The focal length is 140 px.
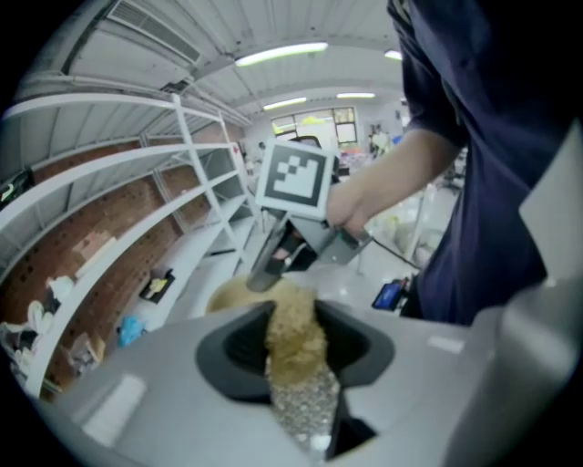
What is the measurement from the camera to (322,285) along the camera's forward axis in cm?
112.0

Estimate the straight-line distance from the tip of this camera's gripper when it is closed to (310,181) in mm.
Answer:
98

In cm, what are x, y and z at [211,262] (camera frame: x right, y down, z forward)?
(-90.4, 33.9, 140.8)

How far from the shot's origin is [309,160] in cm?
11.1

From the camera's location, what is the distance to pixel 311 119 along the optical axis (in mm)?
3797

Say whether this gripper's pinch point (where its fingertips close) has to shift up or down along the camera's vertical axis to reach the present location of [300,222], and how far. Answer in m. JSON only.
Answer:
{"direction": "up", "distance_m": 0.063}

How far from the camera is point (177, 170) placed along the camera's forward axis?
1317mm

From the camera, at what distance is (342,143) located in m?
4.046

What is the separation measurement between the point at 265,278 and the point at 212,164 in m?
2.299

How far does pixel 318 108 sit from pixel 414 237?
4.896m

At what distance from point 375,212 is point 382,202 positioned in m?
0.015

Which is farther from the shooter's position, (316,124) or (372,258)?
(316,124)

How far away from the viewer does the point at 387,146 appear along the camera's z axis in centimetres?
80.7

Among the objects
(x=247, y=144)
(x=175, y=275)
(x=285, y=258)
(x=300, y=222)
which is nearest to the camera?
(x=300, y=222)

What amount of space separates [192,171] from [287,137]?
12.403 feet

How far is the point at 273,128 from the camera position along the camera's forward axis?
156.52 inches

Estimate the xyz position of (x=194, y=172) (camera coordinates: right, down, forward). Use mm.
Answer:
(-1388, -854, 1628)

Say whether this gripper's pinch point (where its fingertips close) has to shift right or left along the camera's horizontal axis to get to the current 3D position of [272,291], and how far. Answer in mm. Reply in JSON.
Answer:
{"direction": "left", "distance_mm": 34}

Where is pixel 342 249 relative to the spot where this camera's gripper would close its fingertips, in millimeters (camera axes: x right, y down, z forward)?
(53, -33, 45)

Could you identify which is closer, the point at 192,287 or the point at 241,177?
the point at 192,287

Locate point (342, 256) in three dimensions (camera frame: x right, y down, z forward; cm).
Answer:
(6.2, 3.0, 16.0)

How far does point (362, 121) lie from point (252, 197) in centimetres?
442.3

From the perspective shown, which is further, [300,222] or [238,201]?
[238,201]

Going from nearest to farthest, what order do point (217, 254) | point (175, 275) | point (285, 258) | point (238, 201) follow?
point (285, 258)
point (175, 275)
point (217, 254)
point (238, 201)

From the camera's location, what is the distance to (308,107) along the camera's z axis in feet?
11.570

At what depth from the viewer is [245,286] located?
179 millimetres

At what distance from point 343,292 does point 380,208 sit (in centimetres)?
106.8
